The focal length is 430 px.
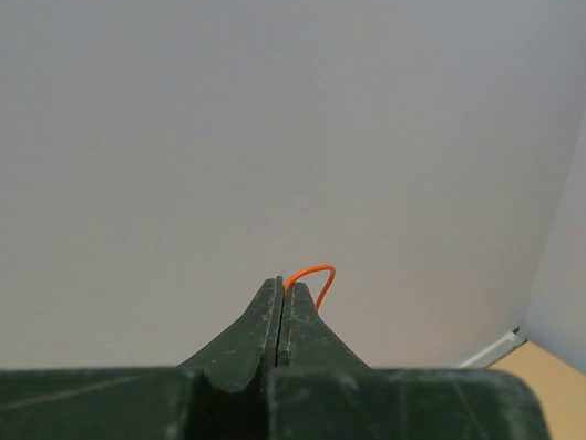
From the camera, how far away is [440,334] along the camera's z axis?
681 millimetres

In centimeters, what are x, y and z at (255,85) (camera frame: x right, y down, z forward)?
(-3.0, -10.7, 35.1)

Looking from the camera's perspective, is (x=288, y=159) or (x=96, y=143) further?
(x=288, y=159)

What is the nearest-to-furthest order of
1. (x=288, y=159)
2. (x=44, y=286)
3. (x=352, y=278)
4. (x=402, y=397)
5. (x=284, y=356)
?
1. (x=402, y=397)
2. (x=284, y=356)
3. (x=44, y=286)
4. (x=288, y=159)
5. (x=352, y=278)

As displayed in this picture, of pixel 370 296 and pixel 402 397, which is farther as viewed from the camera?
pixel 370 296

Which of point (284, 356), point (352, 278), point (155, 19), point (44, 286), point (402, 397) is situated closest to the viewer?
point (402, 397)

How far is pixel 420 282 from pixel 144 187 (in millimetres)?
401

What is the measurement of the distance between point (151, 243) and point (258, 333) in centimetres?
28.1

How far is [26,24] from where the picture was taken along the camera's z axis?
259 mm

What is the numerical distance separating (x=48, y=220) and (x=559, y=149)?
0.68 metres

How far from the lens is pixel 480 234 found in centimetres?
62.5

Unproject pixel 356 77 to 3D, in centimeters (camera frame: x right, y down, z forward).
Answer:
(5.8, -13.0, 40.1)

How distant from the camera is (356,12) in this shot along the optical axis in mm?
375

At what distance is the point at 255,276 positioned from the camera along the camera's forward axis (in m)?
0.43

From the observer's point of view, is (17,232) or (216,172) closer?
(17,232)

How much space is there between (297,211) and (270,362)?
346 mm

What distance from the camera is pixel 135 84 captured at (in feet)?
1.00

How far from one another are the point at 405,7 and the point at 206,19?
0.19 m

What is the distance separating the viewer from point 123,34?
28.8 centimetres

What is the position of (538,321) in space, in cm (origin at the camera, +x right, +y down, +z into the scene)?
(47.5, 19.6, 81.1)

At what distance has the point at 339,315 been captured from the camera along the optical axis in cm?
52.3

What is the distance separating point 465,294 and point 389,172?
313mm

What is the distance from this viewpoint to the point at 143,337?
1.259 feet
